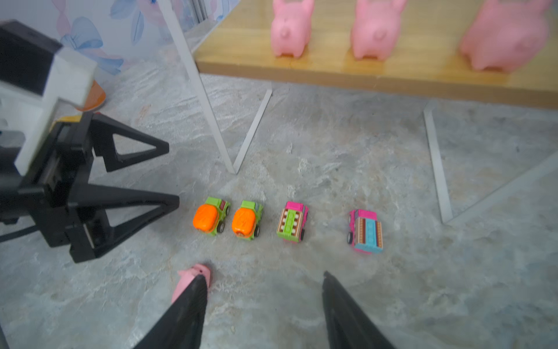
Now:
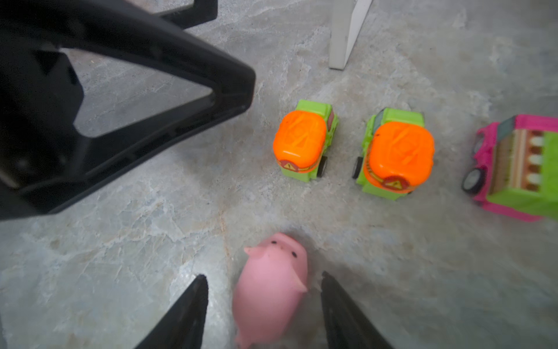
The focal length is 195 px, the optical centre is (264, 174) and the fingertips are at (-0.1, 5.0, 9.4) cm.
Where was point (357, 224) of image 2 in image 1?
[236, 254]
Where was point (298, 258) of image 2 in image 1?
[202, 272]
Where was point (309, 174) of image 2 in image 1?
[212, 233]
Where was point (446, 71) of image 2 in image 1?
[280, 175]
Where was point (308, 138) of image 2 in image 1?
[206, 218]
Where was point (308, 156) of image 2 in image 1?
[207, 225]
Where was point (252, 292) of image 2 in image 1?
[178, 293]
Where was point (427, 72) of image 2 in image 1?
[273, 175]
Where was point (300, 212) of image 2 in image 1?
[210, 252]
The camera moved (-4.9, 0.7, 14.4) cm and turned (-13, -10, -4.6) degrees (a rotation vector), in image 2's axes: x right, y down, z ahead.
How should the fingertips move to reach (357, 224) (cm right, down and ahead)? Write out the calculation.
Same point in image 1: (236, 254)
Lens distortion: small
Without the rotation = (236, 254) rotated by (13, 10, 4.6) degrees = (267, 204)
Shift in x = 267 − 357 = -90 px
Pixels from centre = 267 − 264 = 3 px
Depth = (focal length × move right − pixels from centre × move ahead) ÷ shift = (195 × (-4.9) − 3 × 14.4) ÷ (-90) = (-955.5 − 43.2) ÷ (-90) = -998.7 ÷ (-90) = 11.1 cm
Right of the camera = (x − centre x) × depth ÷ focal length = (357 − 264) × 11.1 ÷ 195 = 5.3 cm
Down from the camera = (y − centre y) × depth ÷ focal length = (224 − 174) × 11.1 ÷ 195 = 2.8 cm
Offset = (right, down, depth) − fingertips = (5.3, 2.8, 11.1) − (-0.1, 5.0, 9.4) = (5.4, -2.2, 1.7) cm
Between the fingers? no
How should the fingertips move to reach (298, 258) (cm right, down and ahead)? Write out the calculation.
Same point in image 1: (202, 272)
Lens distortion: small
Without the rotation = (202, 272) rotated by (13, 10, 4.6) degrees = (236, 216)
Shift in x = 236 − 298 = -62 px
Pixels from centre = 236 − 264 = -28 px
Depth = (focal length × move right − pixels from centre × move ahead) ÷ shift = (195 × (-4.9) − (-28) × 14.4) ÷ (-62) = (-955.5 − (-403.2)) ÷ (-62) = -552.3 ÷ (-62) = 8.9 cm
Right of the camera ≈ 1.5 cm
Down from the camera ≈ 3.6 cm
Offset = (right, down, depth) − fingertips = (1.5, 3.6, 8.9) − (-0.1, 5.0, 9.4) = (1.6, -1.4, -0.5) cm
Between the fingers? maybe
